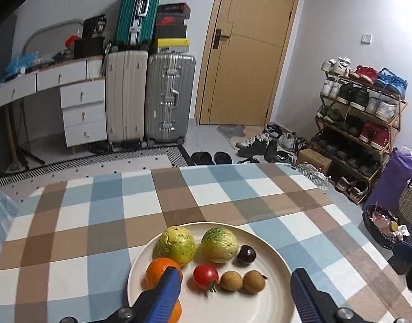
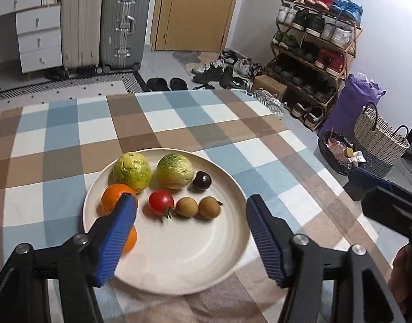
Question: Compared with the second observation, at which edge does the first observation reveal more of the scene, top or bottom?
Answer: top

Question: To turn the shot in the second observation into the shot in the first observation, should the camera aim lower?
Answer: no

